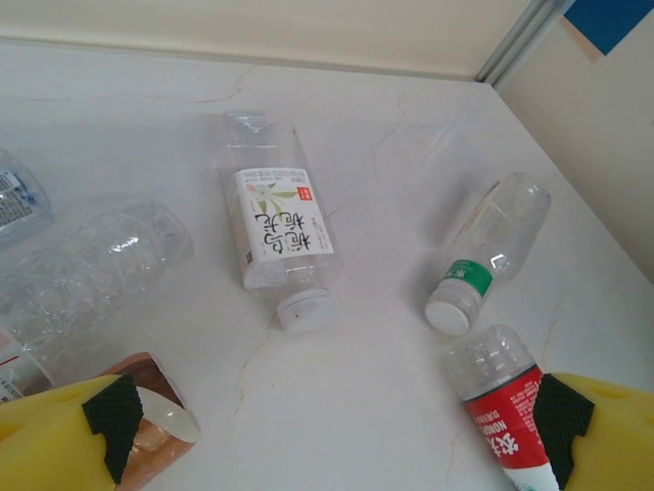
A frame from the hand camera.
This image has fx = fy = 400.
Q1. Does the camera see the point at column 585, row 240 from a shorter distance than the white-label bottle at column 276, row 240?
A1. No.

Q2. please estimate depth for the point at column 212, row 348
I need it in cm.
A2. 27.4 cm.

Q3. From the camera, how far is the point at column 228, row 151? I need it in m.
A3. 0.377 m.

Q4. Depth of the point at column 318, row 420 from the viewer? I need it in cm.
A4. 27.3 cm.

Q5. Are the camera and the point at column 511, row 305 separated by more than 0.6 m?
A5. No.

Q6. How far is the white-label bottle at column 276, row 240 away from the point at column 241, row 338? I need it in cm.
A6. 7.3 cm.

